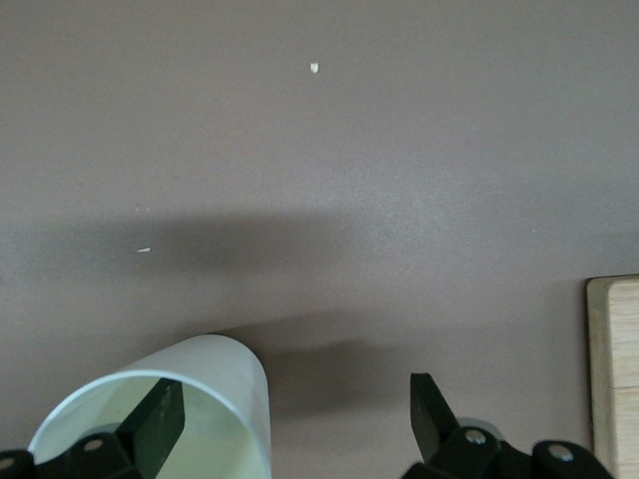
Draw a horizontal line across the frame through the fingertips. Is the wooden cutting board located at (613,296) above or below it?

above

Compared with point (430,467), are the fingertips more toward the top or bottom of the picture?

top

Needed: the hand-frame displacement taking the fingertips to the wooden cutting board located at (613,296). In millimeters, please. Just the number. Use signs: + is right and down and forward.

+154, -29, +26

